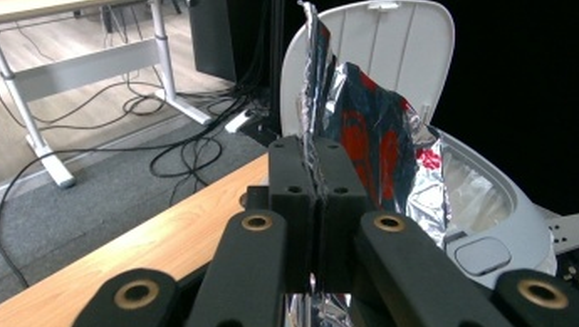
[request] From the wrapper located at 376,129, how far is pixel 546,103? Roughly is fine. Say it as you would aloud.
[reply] thirty-four inches
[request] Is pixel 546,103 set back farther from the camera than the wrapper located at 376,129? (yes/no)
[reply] yes
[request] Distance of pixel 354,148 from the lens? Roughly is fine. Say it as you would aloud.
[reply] six inches
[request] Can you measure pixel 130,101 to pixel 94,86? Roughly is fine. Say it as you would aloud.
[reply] fourteen inches
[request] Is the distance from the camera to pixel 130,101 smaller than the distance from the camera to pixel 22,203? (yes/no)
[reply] no
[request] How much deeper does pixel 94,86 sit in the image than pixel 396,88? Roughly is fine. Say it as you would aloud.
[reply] seventy-eight inches
